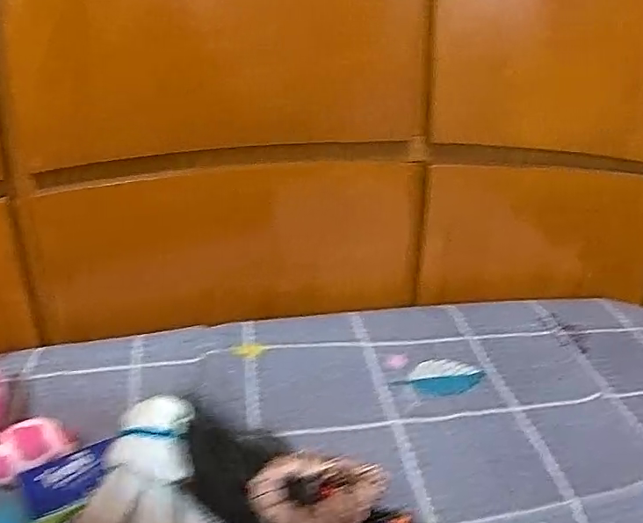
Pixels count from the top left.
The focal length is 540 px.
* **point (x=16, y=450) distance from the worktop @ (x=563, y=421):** 40.9 cm
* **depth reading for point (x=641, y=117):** 56.4 cm
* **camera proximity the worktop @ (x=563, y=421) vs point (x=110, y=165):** the worktop @ (x=563, y=421)
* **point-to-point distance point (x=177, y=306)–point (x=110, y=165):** 15.7 cm
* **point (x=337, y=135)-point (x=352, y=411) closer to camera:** point (x=352, y=411)
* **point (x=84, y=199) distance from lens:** 46.8 cm
